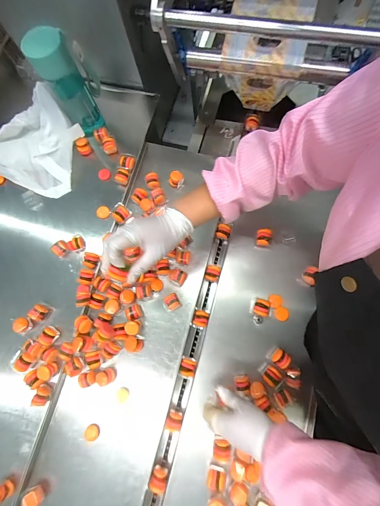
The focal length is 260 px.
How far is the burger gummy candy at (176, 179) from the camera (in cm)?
61.5
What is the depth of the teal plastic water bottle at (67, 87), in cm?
55.9
